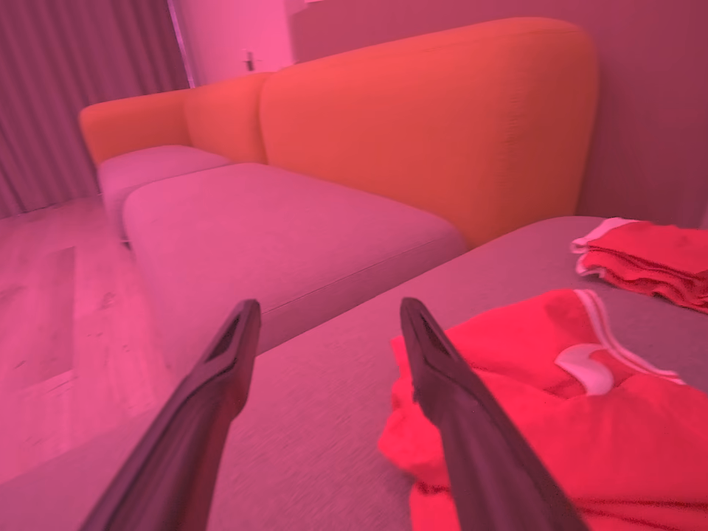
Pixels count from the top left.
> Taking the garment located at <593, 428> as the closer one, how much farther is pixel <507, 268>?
26.4 centimetres
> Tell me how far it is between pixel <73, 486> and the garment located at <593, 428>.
35.8 centimetres
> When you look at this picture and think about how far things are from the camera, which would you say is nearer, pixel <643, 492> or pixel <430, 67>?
Pixel <643, 492>
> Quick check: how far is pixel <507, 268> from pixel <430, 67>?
49.5 centimetres
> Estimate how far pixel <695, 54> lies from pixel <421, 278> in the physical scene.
67.3 centimetres
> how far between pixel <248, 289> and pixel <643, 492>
47.2 centimetres
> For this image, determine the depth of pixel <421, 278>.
47.8 centimetres
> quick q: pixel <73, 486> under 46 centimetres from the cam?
Yep
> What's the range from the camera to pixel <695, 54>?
65.6 centimetres
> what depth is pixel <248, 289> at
53.1 centimetres
